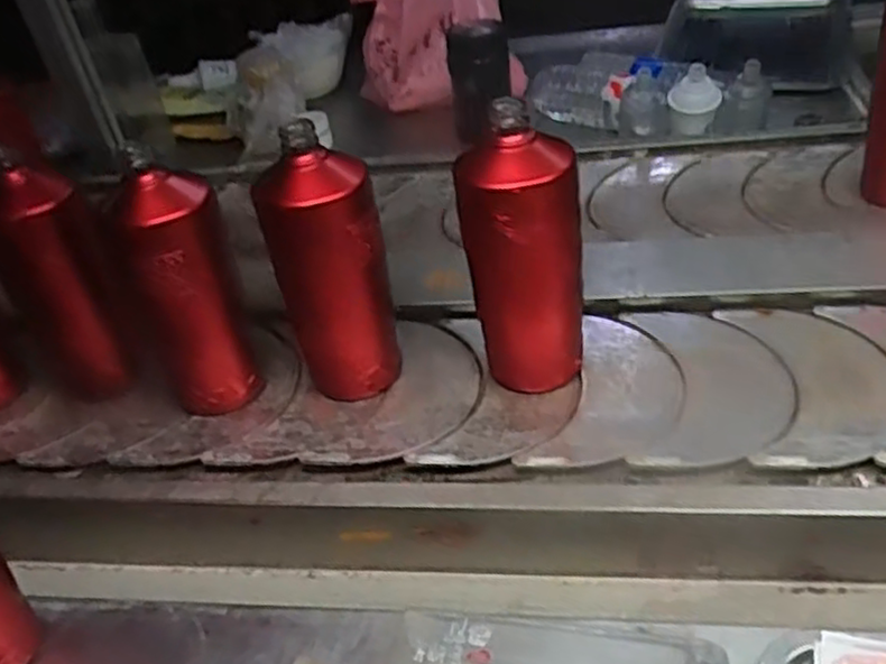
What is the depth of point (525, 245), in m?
0.546
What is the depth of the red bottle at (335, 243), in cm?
59.1
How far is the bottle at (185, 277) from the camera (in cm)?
62.6
